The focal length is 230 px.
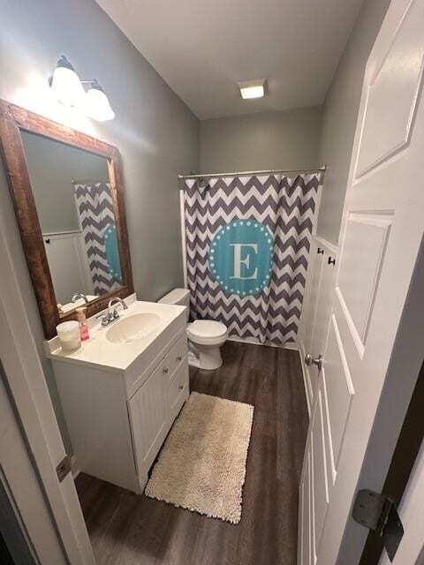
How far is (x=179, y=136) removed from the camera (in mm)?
2283

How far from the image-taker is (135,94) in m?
1.62

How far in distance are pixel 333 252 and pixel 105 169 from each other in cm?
153

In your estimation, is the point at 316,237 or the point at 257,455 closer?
the point at 257,455

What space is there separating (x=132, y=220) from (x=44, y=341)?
3.19 ft

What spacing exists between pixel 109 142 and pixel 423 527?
1.89 m

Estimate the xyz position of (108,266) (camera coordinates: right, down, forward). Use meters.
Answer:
(-0.69, -0.11, 1.54)

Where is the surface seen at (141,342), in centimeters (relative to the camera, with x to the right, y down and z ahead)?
(-37, 31, 121)

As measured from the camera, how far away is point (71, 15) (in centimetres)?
112

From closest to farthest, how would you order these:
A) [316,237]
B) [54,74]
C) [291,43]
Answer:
[54,74] → [291,43] → [316,237]

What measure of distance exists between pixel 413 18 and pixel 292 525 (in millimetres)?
1828

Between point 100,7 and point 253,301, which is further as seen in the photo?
point 253,301

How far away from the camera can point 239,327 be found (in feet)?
8.75

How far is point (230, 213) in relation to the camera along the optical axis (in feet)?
7.79

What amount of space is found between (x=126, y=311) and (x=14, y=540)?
3.85 ft

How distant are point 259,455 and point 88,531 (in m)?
0.97

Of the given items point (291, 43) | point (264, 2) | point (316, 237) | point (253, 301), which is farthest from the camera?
point (253, 301)

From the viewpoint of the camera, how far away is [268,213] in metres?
2.26

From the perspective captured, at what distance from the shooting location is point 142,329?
159 centimetres

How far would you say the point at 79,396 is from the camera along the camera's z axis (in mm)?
1175

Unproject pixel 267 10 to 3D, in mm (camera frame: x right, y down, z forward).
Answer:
(312, -1541, 1301)

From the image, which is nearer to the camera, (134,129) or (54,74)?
(54,74)

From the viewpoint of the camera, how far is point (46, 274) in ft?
3.52
